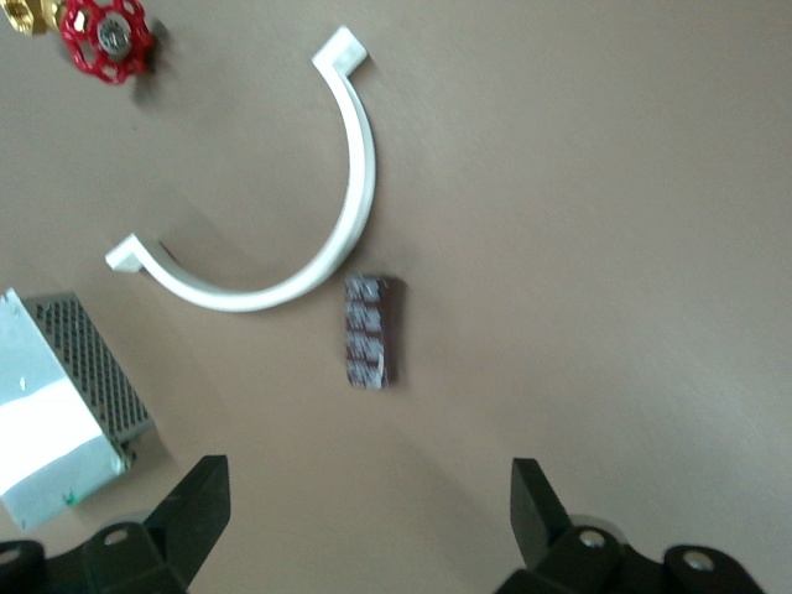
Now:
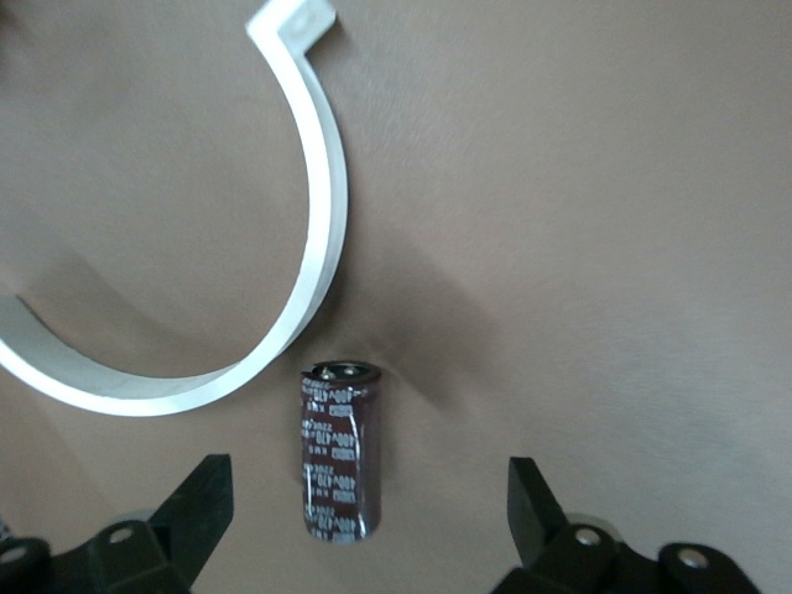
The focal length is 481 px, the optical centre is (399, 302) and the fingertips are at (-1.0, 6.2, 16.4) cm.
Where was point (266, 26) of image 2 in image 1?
[324, 60]
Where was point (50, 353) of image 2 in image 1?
[175, 270]
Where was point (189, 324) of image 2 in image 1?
[266, 254]
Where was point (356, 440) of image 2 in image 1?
[382, 318]
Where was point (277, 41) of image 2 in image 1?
[331, 69]
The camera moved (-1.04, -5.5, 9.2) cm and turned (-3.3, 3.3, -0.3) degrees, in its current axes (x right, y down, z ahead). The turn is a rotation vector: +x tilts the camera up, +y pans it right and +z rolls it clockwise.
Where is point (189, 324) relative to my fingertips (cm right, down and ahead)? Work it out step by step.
In image 1: (266, 254)
Lens distortion: small
Without the rotation = (266, 254) rotated by (3.3, -3.3, 0.3) degrees = (235, 224)
Disparity in y = 224 - 324 = -100 px
Pixels from centre = 224 - 302 = -78 px
Depth = (focal length * move down - pixels from centre * move ahead) / disparity = (481 * (-5.5) - (-78) * 9.2) / (-100) = (-2645.5 - (-717.6)) / (-100) = -1927.9 / (-100) = 19.3 cm
Right of the camera = (x - centre x) * depth / focal length = (189 - 399) * 19.3 / 481 = -8.4 cm
Down from the camera = (y - centre y) * depth / focal length = (324 - 302) * 19.3 / 481 = 0.9 cm
Offset = (right, down, depth) - fingertips = (-8.4, 0.9, 19.3) - (-1.0, 6.2, 16.4) = (-7.4, -5.3, 2.9) cm
Is that point where the fingertips would close? no
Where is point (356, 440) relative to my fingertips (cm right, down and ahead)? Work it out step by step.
In image 1: (382, 318)
Lens distortion: small
Without the rotation = (382, 318) rotated by (3.3, -3.3, 0.3) degrees = (354, 290)
Disparity in y = 290 - 440 = -150 px
Pixels from centre = 290 - 302 = -12 px
Depth = (focal length * move down - pixels from centre * move ahead) / disparity = (481 * (-5.5) - (-12) * 9.2) / (-150) = (-2645.5 - (-110.4)) / (-150) = -2535.1 / (-150) = 16.9 cm
Right of the camera = (x - centre x) * depth / focal length = (356 - 399) * 16.9 / 481 = -1.5 cm
Down from the camera = (y - centre y) * depth / focal length = (440 - 302) * 16.9 / 481 = 4.8 cm
Offset = (right, down, depth) - fingertips = (-1.5, 4.8, 16.9) - (-1.0, 6.2, 16.4) = (-0.5, -1.4, 0.5) cm
Is that point where the fingertips would close? maybe
